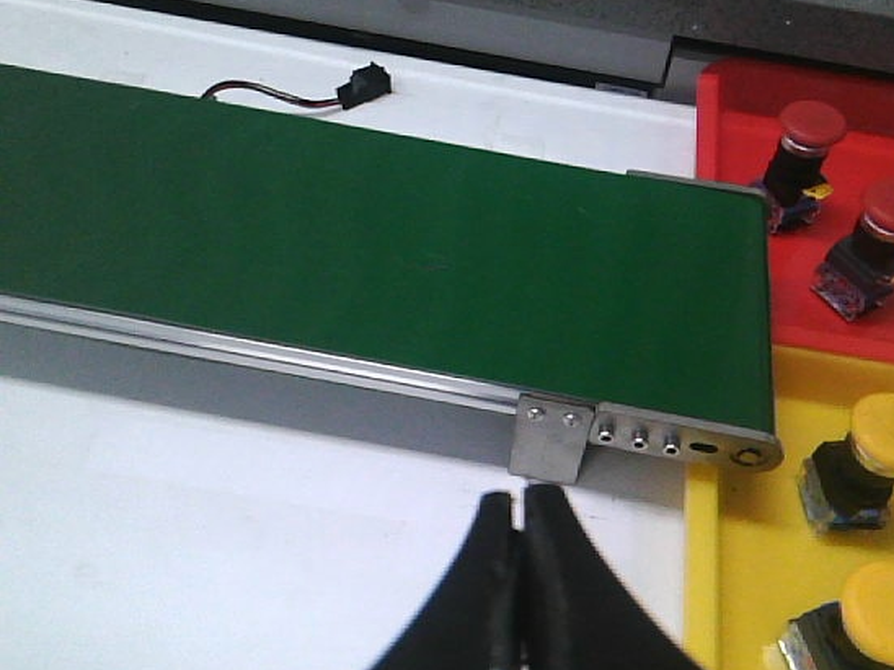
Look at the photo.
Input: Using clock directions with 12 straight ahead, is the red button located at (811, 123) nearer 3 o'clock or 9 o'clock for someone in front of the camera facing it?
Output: 9 o'clock
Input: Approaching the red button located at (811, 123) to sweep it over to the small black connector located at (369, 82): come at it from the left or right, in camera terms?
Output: right
